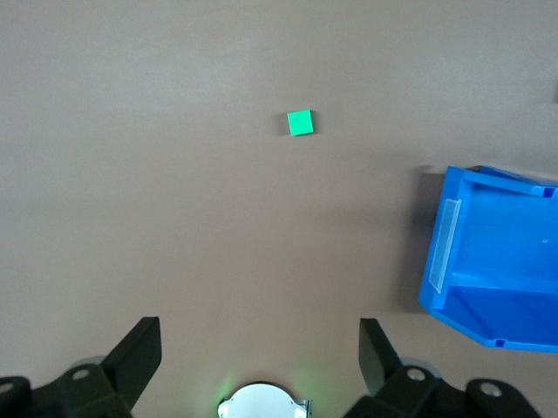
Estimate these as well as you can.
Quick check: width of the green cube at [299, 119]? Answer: Somewhere near 3.5 cm.
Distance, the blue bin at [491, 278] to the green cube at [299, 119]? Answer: 41.8 cm
